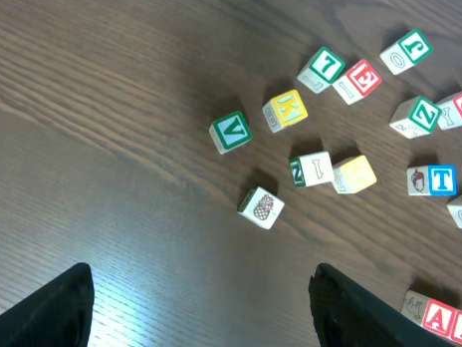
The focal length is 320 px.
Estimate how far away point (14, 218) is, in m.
0.311
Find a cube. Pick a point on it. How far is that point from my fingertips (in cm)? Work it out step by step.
Where the fingertips would meet: pixel (196, 282), depth ≈ 9.5 cm
Cube: pixel (324, 67), depth ≈ 32.4 cm
Ahead = object depth − fingertip depth = 32.4 − 9.5 = 22.9 cm
Right of the fingertips ≈ 12.6 cm
Down from the fingertips ≈ -13.5 cm
Distance = √(ahead² + right² + down²) = √(22.9² + 12.6² + (-13.5)²) = 29.4 cm
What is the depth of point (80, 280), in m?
0.085
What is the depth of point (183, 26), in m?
0.346
